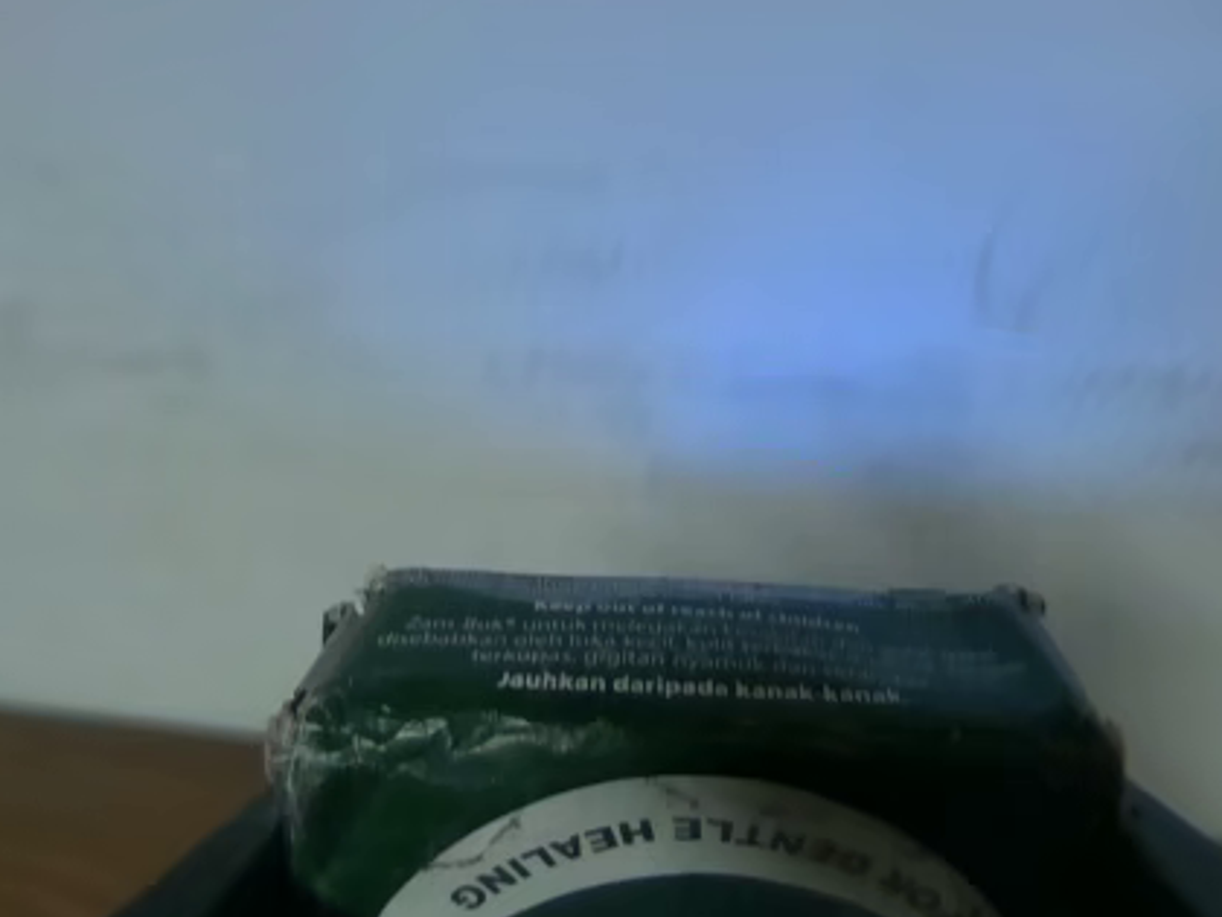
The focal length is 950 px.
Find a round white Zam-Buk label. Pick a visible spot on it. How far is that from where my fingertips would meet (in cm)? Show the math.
Where the fingertips would meet: at (655, 819), depth ≈ 9.5 cm
Round white Zam-Buk label: at (618, 839), depth ≈ 6.5 cm
Forward = object depth - fingertip depth = 6.5 - 9.5 = -3.0 cm
Right of the fingertips ≈ -0.3 cm
Down from the fingertips ≈ -0.9 cm
Straight-line distance = √(forward² + right² + down²) = √((-3.0)² + (-0.3)² + (-0.9)²) = 3.1 cm
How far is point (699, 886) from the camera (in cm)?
6.5
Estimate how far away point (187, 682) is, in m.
0.29
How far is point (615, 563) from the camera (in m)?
0.22
